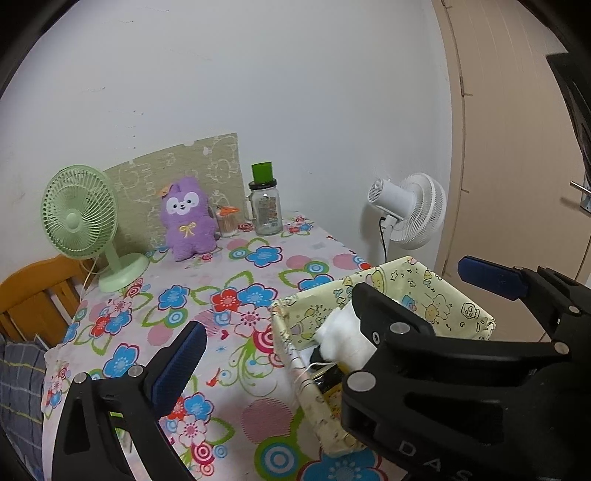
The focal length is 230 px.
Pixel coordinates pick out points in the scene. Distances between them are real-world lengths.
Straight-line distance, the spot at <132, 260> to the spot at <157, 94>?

I get 18.7 in.

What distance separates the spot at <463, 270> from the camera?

Maybe 5.2 in.

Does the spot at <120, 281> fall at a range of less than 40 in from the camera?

Yes.

